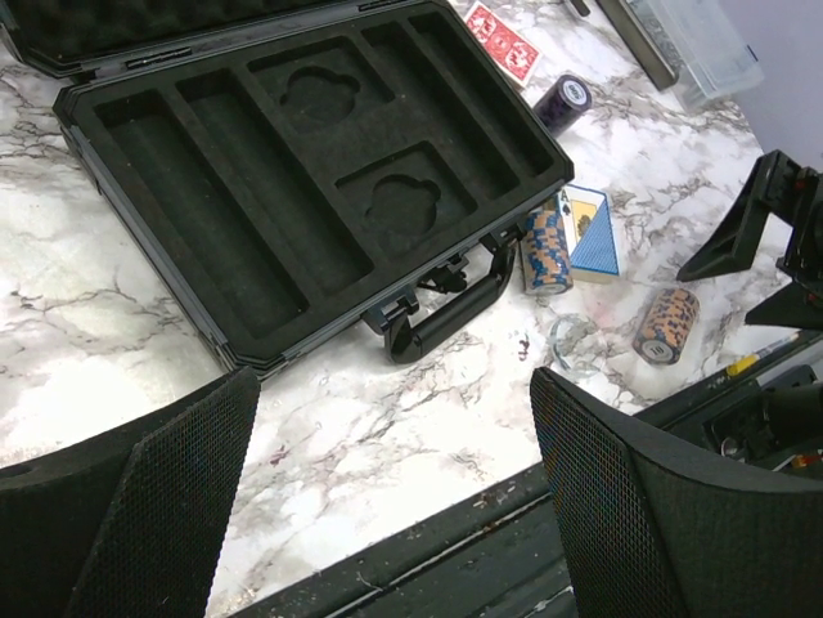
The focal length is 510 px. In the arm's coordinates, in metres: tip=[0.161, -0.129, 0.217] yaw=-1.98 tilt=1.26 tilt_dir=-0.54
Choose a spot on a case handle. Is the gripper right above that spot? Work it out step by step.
Case handle: pixel (409, 341)
Going straight down, the gripper lands at: (283, 449)
Gap right in the image ≈ 0.076 m
Gap up in the image ≈ 0.073 m
Image right, in the arm's axes = (cos(yaw), sin(yaw)) = (cos(-1.98), sin(-1.98)) = (-0.398, -0.917)
Image up, in the arm's axes = (-sin(yaw), cos(yaw)) = (0.917, -0.398)
Move = gap right × image right + gap up × image up = 0.076 × (-0.398, -0.917) + 0.073 × (0.917, -0.398) = (0.037, -0.099) m
New position = tip + move = (0.161, -0.129) + (0.037, -0.099) = (0.198, -0.228) m
Distance to move = √(0.037² + (-0.099)²) = 0.106 m
Lined up (within 0.02 m)? 0.106 ≥ 0.02, so no
